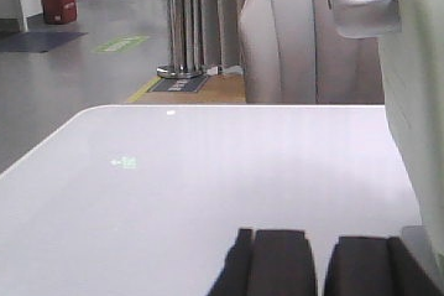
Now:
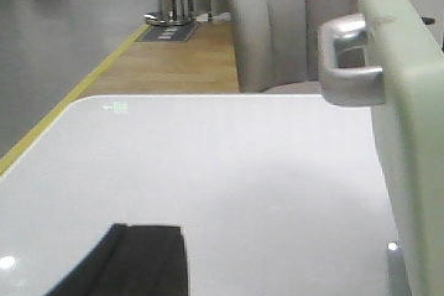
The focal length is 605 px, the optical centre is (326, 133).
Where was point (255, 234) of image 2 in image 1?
[264, 221]
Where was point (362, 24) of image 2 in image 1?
out of view
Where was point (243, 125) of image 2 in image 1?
[252, 131]
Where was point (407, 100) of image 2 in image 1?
[424, 7]
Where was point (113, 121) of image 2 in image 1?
[121, 128]
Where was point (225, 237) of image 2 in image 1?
[233, 223]
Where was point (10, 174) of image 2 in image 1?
[16, 171]
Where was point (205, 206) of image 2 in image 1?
[213, 197]
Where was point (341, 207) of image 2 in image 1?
[353, 198]
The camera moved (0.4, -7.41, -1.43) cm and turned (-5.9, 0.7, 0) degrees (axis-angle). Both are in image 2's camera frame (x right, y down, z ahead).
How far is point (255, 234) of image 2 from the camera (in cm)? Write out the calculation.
In image 1: (264, 221)
Lens distortion: small
Corrected for the turn = (264, 221) rotated by (5.9, -0.7, 0) degrees = (257, 158)
Shift in y = 158 - 234 = -76 px
Pixels from centre = 158 - 133 = 25 px
Depth = (focal length * move down - pixels from centre * move ahead) / shift = (605 * (-7.41) - 25 * (-1.43)) / (-76) = (-4483.05 - (-35.75)) / (-76) = -4447.3 / (-76) = 58.5 cm
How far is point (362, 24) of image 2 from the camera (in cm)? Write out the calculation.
In image 1: out of view, so can't triangulate
Estimated depth ~ 43.9 cm
